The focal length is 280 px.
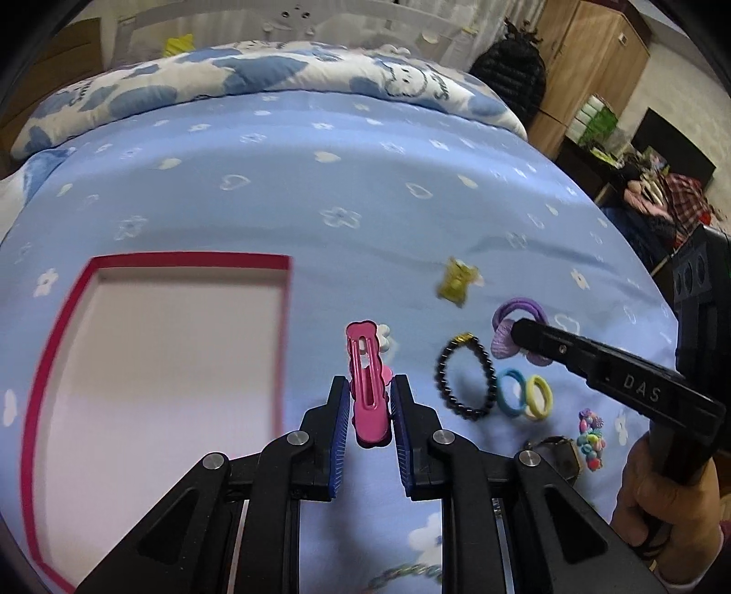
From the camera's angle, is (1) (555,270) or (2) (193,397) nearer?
(2) (193,397)

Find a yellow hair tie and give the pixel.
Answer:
[539, 396]

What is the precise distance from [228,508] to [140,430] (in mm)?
134

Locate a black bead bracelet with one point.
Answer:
(466, 379)

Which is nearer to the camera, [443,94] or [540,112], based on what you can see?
[443,94]

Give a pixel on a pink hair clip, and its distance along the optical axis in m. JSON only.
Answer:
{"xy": [367, 379], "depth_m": 0.119}

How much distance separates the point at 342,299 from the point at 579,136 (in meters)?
2.17

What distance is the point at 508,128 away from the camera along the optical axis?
0.90 metres

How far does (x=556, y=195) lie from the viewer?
57.3cm

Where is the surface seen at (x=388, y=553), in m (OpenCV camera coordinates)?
(0.011, 0.142, 0.121)

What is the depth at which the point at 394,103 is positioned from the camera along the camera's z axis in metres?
0.70

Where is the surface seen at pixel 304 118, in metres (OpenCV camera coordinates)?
(-0.134, -0.397, 0.464)

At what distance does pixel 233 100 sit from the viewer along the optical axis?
1.625 ft

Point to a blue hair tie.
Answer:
(511, 393)

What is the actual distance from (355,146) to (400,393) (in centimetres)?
43.8

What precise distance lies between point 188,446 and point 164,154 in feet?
1.46

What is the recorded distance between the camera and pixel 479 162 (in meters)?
0.52

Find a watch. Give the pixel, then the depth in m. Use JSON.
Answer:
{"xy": [560, 457], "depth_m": 0.173}

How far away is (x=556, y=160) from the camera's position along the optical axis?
149.5 centimetres

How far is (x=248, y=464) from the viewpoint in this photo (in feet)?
0.23

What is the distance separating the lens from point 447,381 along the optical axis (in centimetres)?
20.2

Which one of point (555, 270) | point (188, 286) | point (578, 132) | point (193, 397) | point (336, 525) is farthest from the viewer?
point (578, 132)

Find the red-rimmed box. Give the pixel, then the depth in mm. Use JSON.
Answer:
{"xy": [160, 357], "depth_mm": 162}
